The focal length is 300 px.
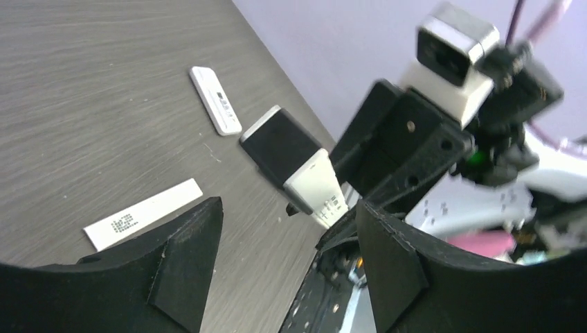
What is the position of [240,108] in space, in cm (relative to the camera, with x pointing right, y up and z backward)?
(-10.2, 11.3, -57.9)

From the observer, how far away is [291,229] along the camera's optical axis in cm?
53.1

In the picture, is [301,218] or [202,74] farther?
[301,218]

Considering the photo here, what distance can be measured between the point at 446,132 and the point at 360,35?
0.575 metres

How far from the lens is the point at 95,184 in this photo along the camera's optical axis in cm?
33.4

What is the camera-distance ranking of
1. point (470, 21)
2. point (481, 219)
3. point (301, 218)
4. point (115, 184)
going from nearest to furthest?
point (470, 21), point (115, 184), point (481, 219), point (301, 218)

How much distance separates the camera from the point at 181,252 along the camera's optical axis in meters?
0.096

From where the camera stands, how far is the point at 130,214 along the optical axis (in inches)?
13.51

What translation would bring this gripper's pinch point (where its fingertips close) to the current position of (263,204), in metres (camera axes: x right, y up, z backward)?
(-0.048, -0.045, -0.361)

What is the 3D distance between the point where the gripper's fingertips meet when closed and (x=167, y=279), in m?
0.073

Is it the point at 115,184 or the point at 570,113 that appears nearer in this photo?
the point at 115,184

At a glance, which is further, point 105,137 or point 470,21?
point 105,137

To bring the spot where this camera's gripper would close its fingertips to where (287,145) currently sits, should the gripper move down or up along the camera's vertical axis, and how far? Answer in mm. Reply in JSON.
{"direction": "up", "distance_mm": 27}

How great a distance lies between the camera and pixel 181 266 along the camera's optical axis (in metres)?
0.096

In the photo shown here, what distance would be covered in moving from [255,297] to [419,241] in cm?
37.5

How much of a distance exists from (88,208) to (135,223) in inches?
1.95

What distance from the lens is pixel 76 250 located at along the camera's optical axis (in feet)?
0.966

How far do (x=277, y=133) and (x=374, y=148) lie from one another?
0.151 m

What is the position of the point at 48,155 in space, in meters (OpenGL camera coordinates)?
(-0.260, 0.013, -0.314)

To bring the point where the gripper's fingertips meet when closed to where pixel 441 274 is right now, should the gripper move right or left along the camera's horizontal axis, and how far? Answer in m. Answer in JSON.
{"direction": "right", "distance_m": 0.036}

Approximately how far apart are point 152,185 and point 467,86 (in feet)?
1.174

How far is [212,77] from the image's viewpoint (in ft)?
1.735

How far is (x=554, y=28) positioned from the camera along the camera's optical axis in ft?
1.864

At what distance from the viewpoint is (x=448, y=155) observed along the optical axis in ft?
0.651

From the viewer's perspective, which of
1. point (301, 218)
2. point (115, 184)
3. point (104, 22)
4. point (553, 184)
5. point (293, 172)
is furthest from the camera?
point (301, 218)

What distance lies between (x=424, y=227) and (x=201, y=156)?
14.91 inches

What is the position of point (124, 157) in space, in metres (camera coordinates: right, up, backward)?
(-0.212, 0.013, -0.372)
